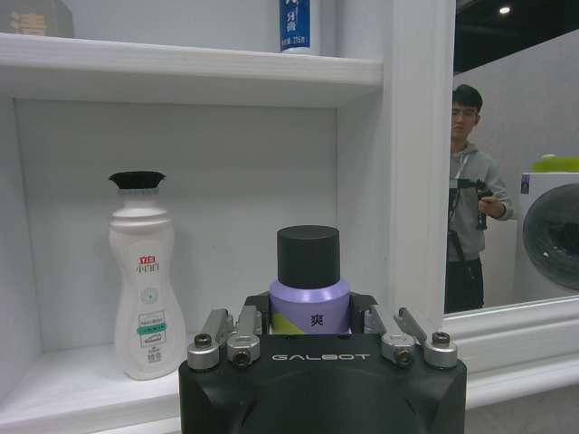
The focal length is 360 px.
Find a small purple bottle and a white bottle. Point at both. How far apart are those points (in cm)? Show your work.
Small purple bottle: pixel (310, 297), depth ≈ 17.6 cm
White bottle: pixel (145, 280), depth ≈ 24.0 cm
Gap across the image ≈ 10.9 cm
Depth gap = 24.0 − 17.6 = 6.4 cm
Distance = √(gap across the image² + depth gap²) = √(10.9² + 6.4²) = 12.6 cm
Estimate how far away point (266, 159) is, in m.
0.32
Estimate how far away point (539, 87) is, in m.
2.08
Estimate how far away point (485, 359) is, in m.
0.27
